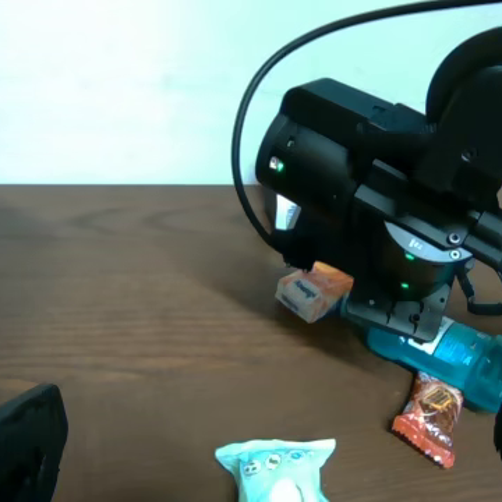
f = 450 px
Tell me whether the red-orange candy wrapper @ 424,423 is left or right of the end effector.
right
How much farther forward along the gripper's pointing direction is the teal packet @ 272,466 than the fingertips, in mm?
138 mm
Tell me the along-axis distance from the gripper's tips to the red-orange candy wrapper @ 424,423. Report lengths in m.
0.195 m
